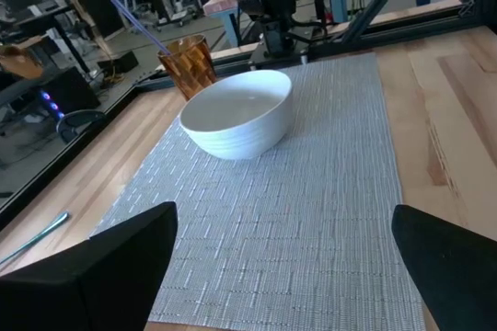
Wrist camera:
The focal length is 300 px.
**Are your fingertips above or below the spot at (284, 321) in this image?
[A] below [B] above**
B

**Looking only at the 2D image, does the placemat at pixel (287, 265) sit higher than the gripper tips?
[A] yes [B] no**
B

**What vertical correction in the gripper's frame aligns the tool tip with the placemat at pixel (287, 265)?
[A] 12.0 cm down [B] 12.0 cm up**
A

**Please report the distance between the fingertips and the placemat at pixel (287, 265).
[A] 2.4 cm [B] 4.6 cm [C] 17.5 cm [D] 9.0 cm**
C

